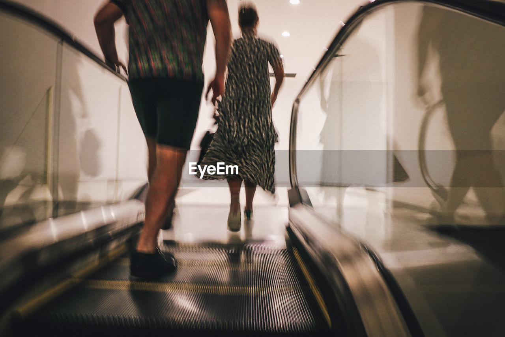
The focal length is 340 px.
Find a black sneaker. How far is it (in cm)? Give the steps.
Location: (151, 264)
Edges: (129, 266), (176, 263)
Size in pixels = √((176 - 129)² + (266 - 263)²) = 47 px
Physical size ≈ 20.7 cm
Distance = focal length · physical size / size in pixels = 340 · 20.7 / 47 = 149.7 cm
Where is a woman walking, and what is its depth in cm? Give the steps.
Location: (246, 117)
Edges: (239, 230), (254, 8)
Size in pixels = √((254 - 239)² + (230 - 8)²) = 223 px
Physical size ≈ 160.9 cm
Distance = focal length · physical size / size in pixels = 340 · 160.9 / 223 = 245.3 cm
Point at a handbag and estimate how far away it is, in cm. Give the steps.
Location: (207, 139)
Edges: (197, 164), (216, 109)
Size in pixels = √((216 - 197)² + (164 - 109)²) = 58 px
Physical size ≈ 41.6 cm
Distance = focal length · physical size / size in pixels = 340 · 41.6 / 58 = 243.9 cm
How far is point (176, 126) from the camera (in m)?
1.528
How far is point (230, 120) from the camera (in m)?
2.427
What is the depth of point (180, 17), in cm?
151.2
